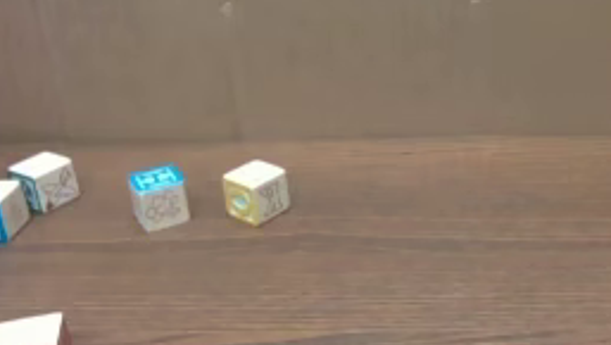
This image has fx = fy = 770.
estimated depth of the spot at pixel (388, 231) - 20 in
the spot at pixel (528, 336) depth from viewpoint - 15 in
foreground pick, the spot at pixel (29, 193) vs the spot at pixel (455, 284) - the spot at pixel (455, 284)
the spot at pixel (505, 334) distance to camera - 15 in
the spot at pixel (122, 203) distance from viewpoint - 23 in
